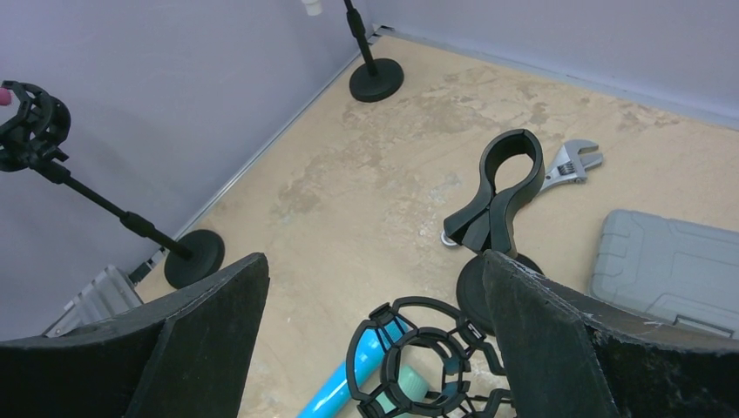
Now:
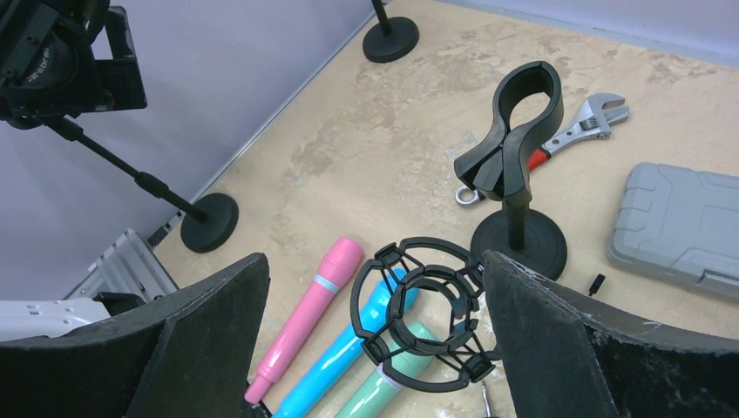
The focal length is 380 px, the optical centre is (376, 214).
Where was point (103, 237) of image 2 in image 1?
[82, 274]
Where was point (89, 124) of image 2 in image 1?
[73, 162]
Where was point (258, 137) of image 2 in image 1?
[245, 172]
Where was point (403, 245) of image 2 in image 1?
[397, 304]
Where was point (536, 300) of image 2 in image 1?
on the gripper
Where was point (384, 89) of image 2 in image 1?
[370, 128]
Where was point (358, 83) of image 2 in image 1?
[345, 121]
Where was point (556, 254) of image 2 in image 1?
hidden
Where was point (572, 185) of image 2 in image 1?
[552, 227]
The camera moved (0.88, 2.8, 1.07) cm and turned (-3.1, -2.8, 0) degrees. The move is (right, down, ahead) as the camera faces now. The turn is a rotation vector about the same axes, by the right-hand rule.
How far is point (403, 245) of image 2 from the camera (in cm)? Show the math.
Same point in image 1: (397, 304)
Lens distortion: small
Corrected for the turn = (397, 304) rotated by (3.1, 2.8, 0) degrees = (415, 283)
Shift in y = 283 − 245 = 38 px
Pixels from centre = 283 − 214 = 69 px
Depth = (focal length × move down − pixels from centre × move ahead) ÷ shift = (380 × 2.8 − 69 × 1.07) ÷ 38 = (1064 − 73.83) ÷ 38 = 990.17 ÷ 38 = 26.1 cm
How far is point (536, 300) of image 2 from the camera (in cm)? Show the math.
Same point in image 1: it moves with the camera, so can't triangulate
Estimated depth ≈ 9.8 cm
